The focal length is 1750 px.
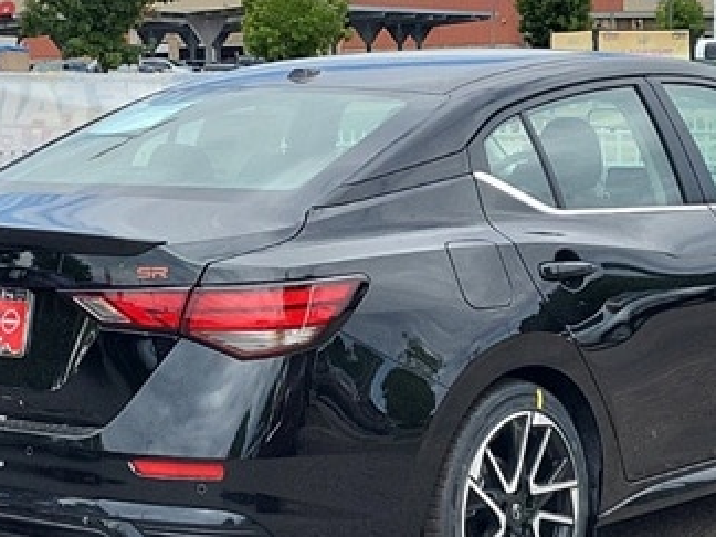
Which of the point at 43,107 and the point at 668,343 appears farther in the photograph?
the point at 43,107

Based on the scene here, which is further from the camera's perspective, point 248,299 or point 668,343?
point 668,343

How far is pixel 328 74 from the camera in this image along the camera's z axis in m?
5.43

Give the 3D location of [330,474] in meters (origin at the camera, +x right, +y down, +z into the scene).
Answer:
(-0.07, 0.50, 4.22)

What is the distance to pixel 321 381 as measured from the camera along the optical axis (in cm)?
418

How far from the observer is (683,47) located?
46050mm

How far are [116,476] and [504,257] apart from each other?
3.90ft

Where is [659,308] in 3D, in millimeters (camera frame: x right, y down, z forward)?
(866, 114, 4997)

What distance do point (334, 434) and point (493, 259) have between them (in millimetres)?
707

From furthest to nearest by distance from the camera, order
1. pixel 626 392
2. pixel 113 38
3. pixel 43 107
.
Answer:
pixel 113 38 → pixel 43 107 → pixel 626 392

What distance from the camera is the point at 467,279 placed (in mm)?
4501

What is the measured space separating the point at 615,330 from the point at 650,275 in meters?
0.25

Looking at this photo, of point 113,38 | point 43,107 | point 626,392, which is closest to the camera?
point 626,392

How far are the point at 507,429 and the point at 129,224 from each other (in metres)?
1.12

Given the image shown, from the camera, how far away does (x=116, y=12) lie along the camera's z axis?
57.2 m

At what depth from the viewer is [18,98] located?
18840 millimetres

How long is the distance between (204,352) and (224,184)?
27.2 inches

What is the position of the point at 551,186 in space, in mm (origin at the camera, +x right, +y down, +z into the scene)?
(550, -233, 4965)

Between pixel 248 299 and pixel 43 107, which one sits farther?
pixel 43 107

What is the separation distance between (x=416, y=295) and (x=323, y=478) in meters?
0.52

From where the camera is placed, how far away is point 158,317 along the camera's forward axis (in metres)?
4.17

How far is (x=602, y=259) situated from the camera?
4883 mm

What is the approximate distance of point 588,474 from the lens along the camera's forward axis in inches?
192
